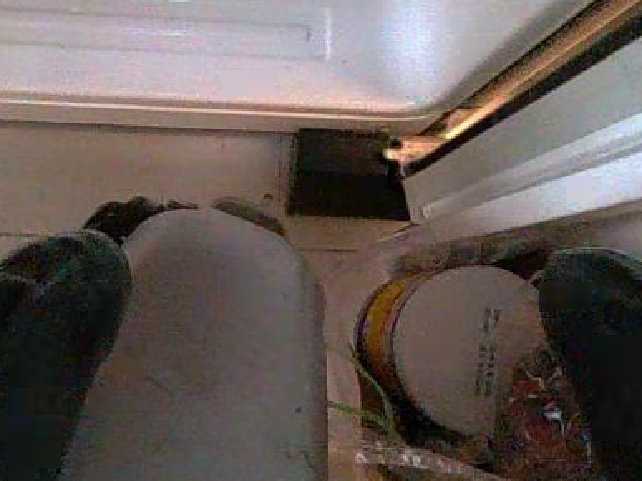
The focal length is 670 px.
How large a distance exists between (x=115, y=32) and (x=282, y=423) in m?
0.33

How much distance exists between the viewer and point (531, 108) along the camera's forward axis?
0.25 metres

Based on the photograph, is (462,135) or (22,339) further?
(462,135)

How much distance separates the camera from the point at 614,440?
8.7cm

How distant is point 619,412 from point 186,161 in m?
0.46

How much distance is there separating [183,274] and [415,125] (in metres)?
0.28

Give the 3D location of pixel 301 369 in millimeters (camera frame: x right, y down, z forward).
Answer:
(-4, 25, 133)

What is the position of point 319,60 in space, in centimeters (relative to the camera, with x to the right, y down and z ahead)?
(-0.1, -10.8, 39.9)

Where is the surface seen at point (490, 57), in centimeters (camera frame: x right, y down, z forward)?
(7.4, -8.1, 29.7)

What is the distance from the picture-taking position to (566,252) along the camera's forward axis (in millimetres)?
106

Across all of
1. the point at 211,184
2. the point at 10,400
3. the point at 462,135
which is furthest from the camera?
the point at 211,184

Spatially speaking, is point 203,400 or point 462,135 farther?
point 462,135

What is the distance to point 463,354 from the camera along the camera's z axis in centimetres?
33.1

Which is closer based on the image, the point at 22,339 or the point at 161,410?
the point at 22,339

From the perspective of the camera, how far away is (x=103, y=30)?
382mm

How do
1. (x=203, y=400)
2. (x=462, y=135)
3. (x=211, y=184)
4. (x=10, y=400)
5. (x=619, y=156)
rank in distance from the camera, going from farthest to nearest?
(x=211, y=184) → (x=462, y=135) → (x=619, y=156) → (x=203, y=400) → (x=10, y=400)

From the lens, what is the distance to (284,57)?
39.6 cm

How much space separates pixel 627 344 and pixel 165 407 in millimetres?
69

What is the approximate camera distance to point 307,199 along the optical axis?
463 millimetres

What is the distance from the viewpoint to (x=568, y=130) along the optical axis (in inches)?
8.65

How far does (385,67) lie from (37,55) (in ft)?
0.67

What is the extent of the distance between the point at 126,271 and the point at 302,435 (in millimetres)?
41

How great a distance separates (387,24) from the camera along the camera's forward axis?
0.41 metres
